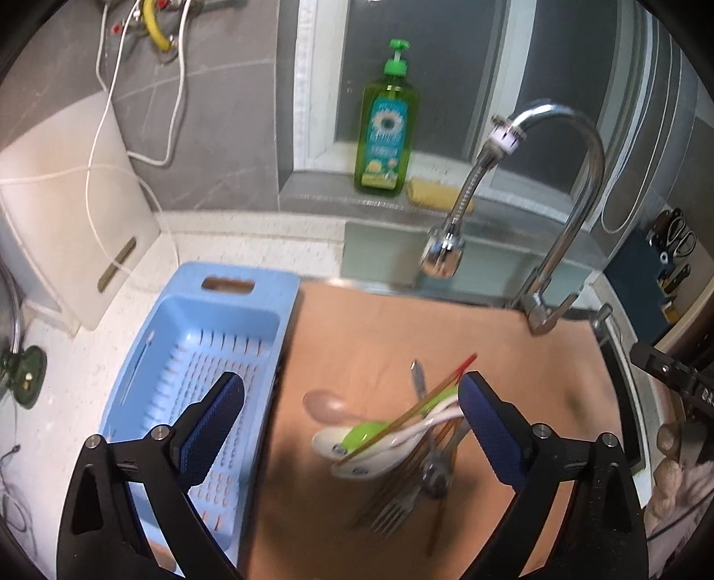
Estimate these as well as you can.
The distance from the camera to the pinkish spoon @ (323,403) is 0.28 m.
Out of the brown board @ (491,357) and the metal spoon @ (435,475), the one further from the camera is the brown board.
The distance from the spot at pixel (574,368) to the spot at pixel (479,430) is 0.39 m.
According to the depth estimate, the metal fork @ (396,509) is 0.21 m from the camera.
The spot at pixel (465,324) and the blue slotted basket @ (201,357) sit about 0.37 m from each other.
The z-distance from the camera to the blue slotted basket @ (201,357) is 0.32 m.
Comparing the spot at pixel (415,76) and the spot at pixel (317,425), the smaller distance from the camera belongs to the spot at pixel (317,425).
